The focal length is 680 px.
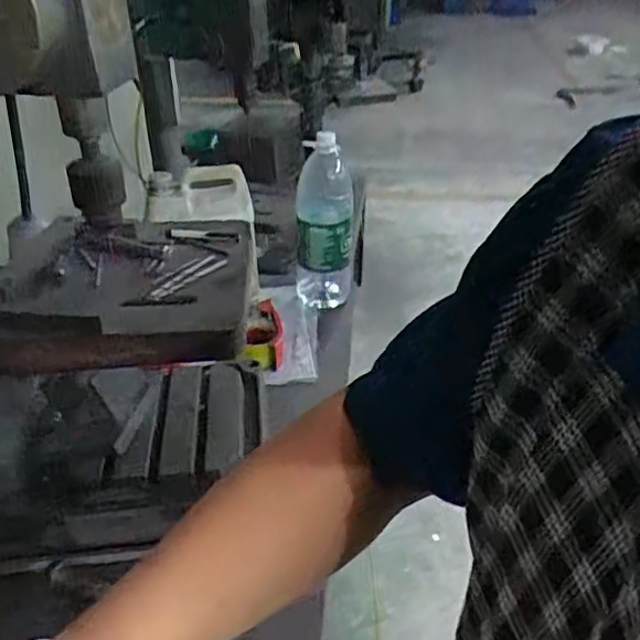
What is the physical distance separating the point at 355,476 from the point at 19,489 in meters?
0.581

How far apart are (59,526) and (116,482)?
8.1 cm

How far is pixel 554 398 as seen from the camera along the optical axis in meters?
0.260

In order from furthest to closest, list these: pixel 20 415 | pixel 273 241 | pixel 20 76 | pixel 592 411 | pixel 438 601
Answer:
pixel 273 241, pixel 438 601, pixel 20 415, pixel 20 76, pixel 592 411

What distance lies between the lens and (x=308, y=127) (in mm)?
2012

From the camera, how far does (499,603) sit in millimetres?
283

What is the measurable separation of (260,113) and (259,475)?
1.714 m

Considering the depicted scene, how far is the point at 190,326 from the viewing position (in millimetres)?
693

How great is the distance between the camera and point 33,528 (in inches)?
31.95

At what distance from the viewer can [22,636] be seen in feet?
2.543

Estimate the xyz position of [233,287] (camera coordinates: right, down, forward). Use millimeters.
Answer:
(-98, -37, 778)

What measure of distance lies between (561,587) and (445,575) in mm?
1298

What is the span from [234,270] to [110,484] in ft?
0.991

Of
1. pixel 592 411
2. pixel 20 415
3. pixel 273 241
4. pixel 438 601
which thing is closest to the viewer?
pixel 592 411

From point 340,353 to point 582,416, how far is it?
93.6 centimetres

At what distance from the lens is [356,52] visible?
180.5cm

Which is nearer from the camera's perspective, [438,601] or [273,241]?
[438,601]

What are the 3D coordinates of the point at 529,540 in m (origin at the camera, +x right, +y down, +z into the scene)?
(0.081, 0.085, 0.266)

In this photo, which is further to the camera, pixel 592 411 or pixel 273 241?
pixel 273 241

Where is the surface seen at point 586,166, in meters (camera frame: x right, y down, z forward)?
(0.107, -0.062, 0.275)

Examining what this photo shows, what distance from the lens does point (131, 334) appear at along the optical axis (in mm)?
676

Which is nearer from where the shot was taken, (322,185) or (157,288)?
(157,288)

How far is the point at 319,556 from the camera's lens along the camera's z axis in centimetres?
39.3
